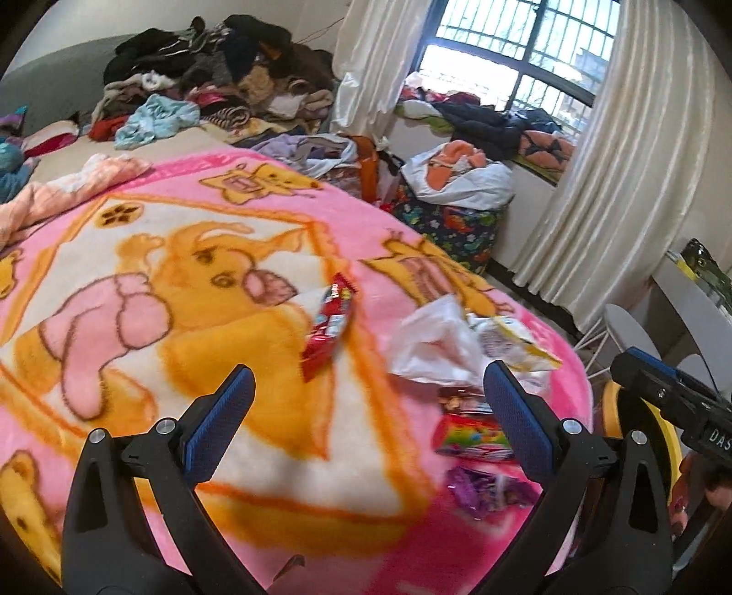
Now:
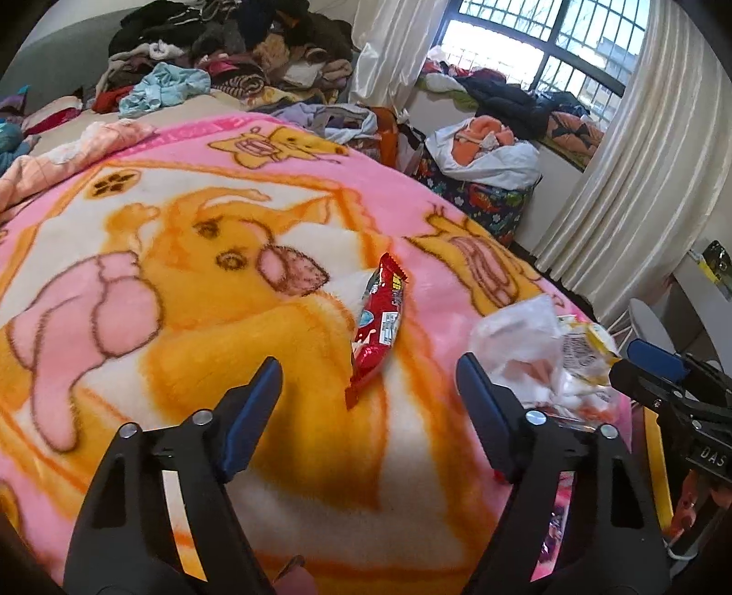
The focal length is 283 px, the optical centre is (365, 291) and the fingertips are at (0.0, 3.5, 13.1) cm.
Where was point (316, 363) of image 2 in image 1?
[282, 351]
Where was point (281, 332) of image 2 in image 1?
[258, 331]
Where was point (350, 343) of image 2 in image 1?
[305, 336]
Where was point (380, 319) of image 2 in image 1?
[329, 319]
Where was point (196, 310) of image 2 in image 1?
[197, 316]
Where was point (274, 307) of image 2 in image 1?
[254, 314]
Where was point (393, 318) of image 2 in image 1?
[340, 318]
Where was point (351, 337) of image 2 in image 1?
[308, 333]
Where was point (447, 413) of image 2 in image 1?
[384, 391]
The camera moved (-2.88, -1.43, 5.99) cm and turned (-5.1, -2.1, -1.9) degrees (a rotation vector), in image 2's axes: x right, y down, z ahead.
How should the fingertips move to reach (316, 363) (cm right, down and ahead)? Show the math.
Match in image 1: (282, 351)
Lens distortion: small
Corrected for the turn = (282, 351) rotated by (5.1, 2.1, 1.9) degrees = (293, 322)
Disparity in y = 322 − 363 = -41 px
Pixels from centre = 322 − 291 = 31 px
Depth = (focal length × move down − pixels from centre × move ahead) / disparity = (283 × (-1.43) − 31 × 5.99) / (-41) = (-404.69 − 185.69) / (-41) = -590.38 / (-41) = 14.4 cm
Right of the camera ≈ -2.6 cm
Down from the camera ≈ 3.8 cm
Offset = (right, down, depth) − fingertips = (-2.6, 3.8, 14.4) − (0.0, 3.5, 13.1) = (-2.6, 0.3, 1.3) cm
Would closing now pinch that exact spot? maybe
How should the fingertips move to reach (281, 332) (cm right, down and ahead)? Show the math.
Match in image 1: (258, 331)
Lens distortion: small
Corrected for the turn = (258, 331) rotated by (5.1, 2.1, 1.9) degrees = (270, 302)
Disparity in y = 302 − 332 = -30 px
Pixels from centre = 302 − 291 = 11 px
Depth = (focal length × move down − pixels from centre × move ahead) / disparity = (283 × (-1.43) − 11 × 5.99) / (-30) = (-404.69 − 65.89) / (-30) = -470.58 / (-30) = 15.7 cm
Right of the camera ≈ -4.9 cm
Down from the camera ≈ 2.4 cm
Offset = (right, down, depth) − fingertips = (-4.9, 2.4, 15.7) − (0.0, 3.5, 13.1) = (-4.9, -1.1, 2.6) cm
Would closing now pinch that exact spot? no
